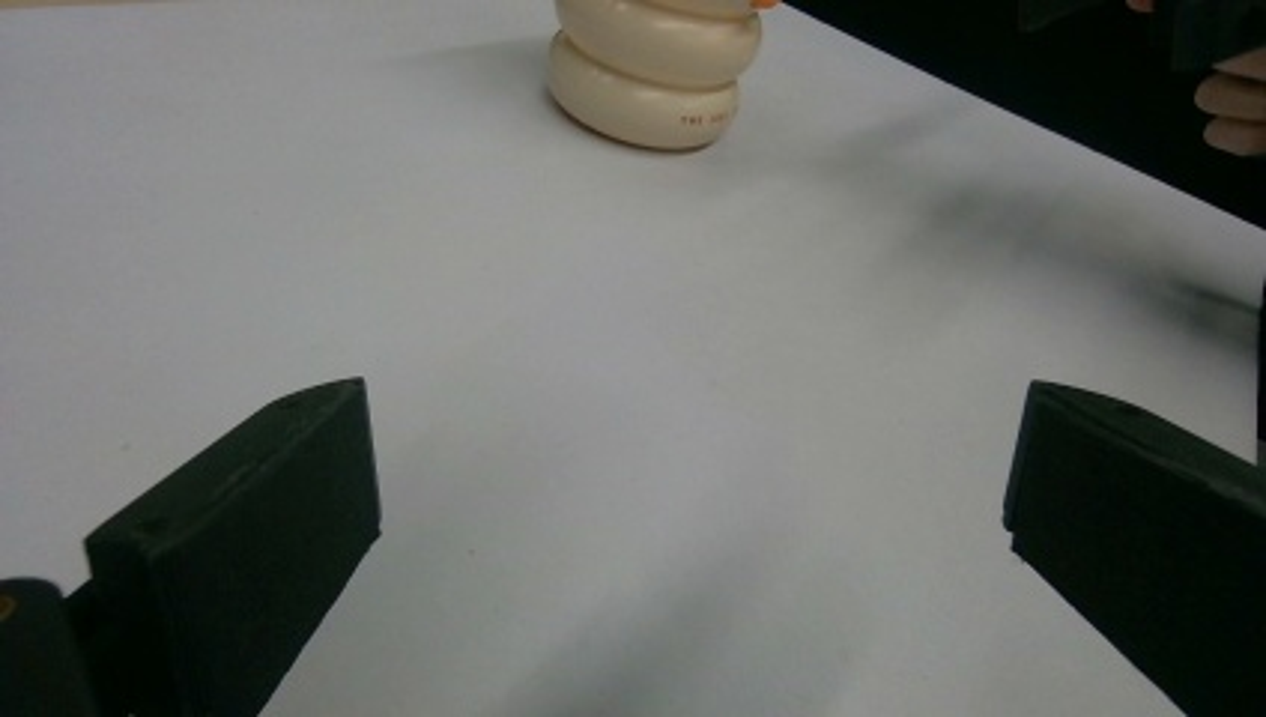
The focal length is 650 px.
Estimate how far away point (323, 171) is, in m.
0.254
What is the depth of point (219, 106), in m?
0.268
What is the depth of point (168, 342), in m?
0.183
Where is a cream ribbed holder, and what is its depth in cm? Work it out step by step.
Location: (652, 58)
Opposite edges: (550, 74), (738, 74)
Apparent size = 738 - 550 = 188 px
Physical size ≈ 9.2 cm
Distance = focal length * physical size / apparent size = 650 * 9.2 / 188 = 31.8 cm
